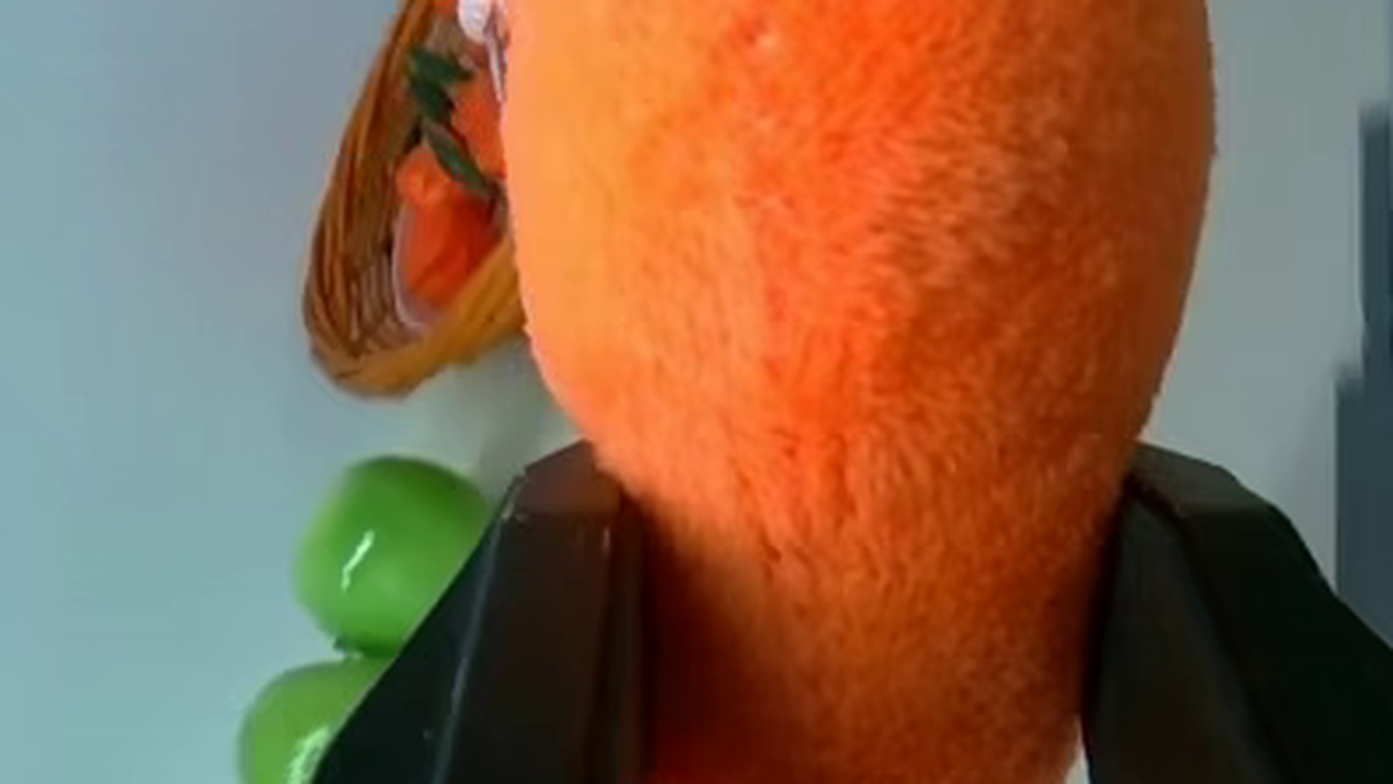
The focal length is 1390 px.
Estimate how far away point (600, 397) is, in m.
0.08
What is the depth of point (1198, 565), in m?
0.07
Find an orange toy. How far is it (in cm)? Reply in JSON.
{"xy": [859, 89], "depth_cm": 7.2}
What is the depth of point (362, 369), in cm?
52.9
